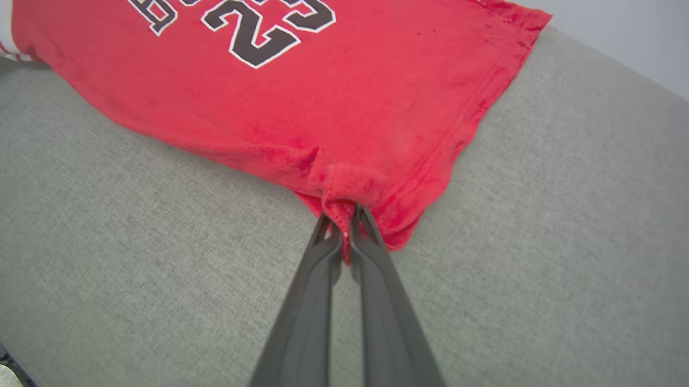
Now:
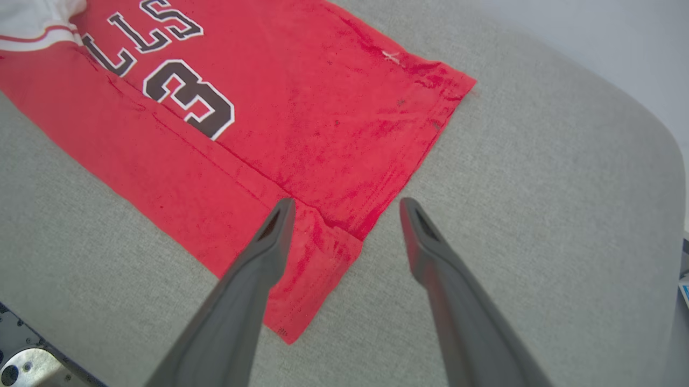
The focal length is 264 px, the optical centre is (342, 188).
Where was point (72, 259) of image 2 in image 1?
[46, 227]
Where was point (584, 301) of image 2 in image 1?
out of view
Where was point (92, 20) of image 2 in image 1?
out of view
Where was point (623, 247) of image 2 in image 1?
out of view
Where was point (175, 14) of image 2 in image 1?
out of view
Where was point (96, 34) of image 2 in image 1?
out of view
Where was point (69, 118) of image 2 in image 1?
[81, 71]
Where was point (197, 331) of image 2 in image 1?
on the gripper
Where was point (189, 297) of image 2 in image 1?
[184, 287]
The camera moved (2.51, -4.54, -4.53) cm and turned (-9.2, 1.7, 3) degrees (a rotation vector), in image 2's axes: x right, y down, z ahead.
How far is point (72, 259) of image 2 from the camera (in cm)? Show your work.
Same point in image 1: (46, 227)
Lens distortion: too large to triangulate
Depth ≈ 19.2 cm
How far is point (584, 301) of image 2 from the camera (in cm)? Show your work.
Same point in image 1: out of view, so can't triangulate
Depth ≈ 21.2 cm
